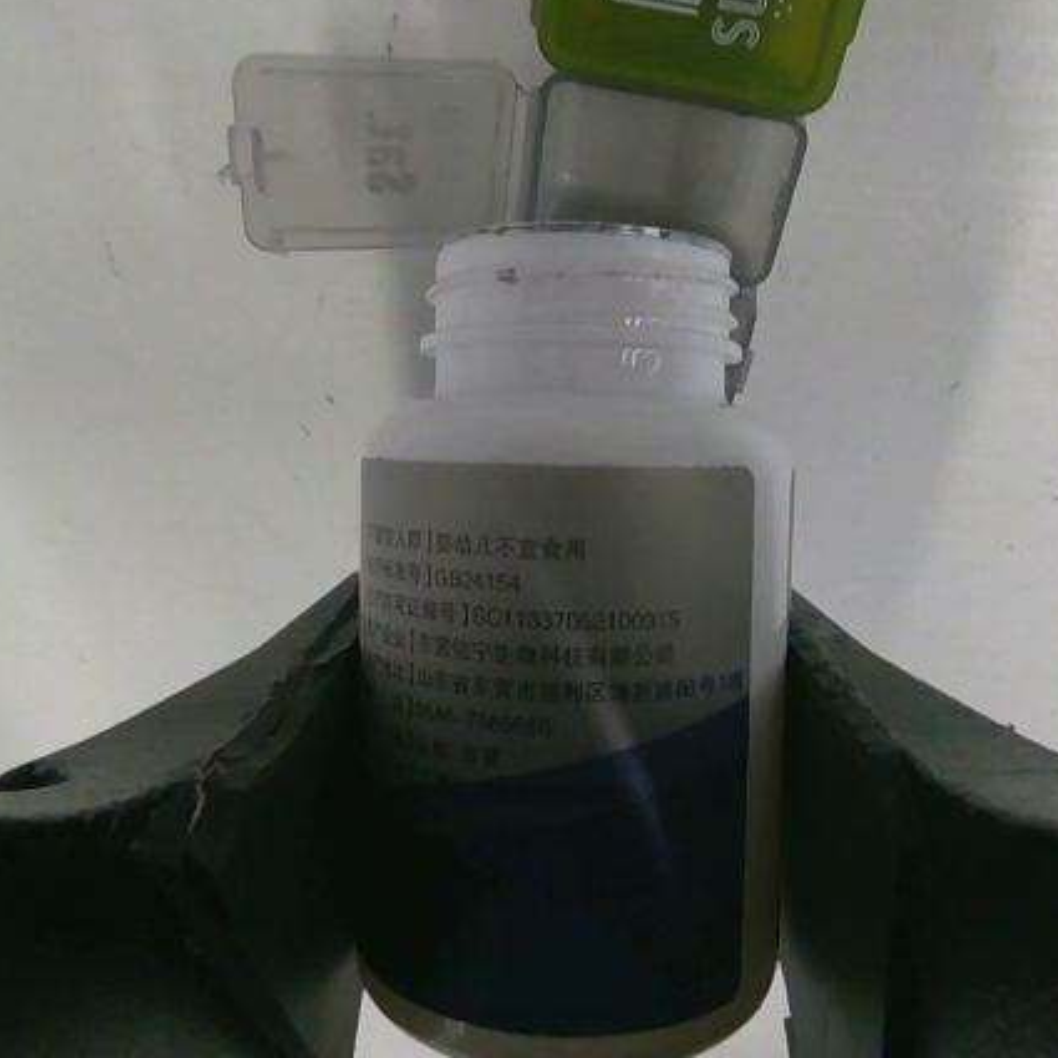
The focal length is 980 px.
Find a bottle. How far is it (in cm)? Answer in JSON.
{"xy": [576, 516], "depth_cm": 9.4}
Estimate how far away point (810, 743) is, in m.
0.099
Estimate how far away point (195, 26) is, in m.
0.160
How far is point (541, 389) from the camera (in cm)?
10.1
